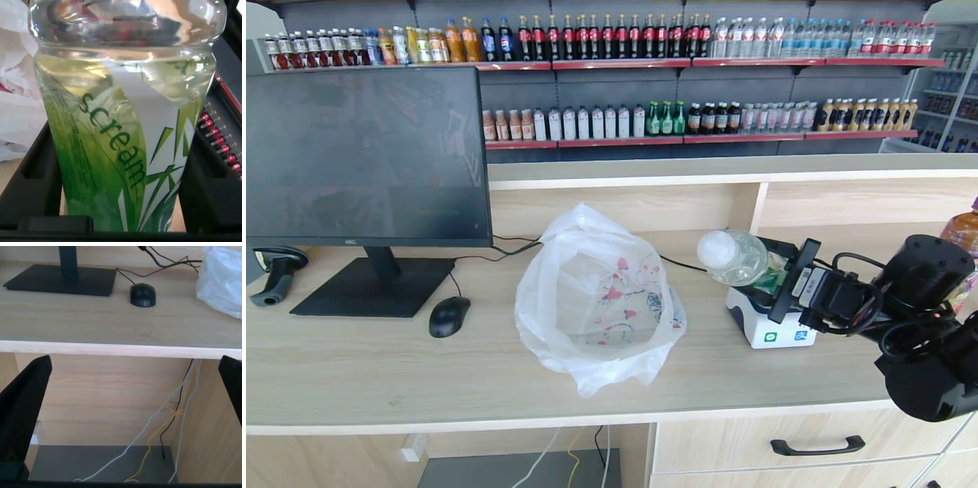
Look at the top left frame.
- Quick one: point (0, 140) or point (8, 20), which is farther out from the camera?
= point (8, 20)
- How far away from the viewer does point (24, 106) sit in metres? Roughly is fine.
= 0.16
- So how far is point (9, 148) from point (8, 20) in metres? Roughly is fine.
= 0.21
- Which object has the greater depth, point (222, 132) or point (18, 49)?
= point (222, 132)
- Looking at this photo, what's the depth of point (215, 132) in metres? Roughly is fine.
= 1.83
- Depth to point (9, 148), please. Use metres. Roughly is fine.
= 0.17
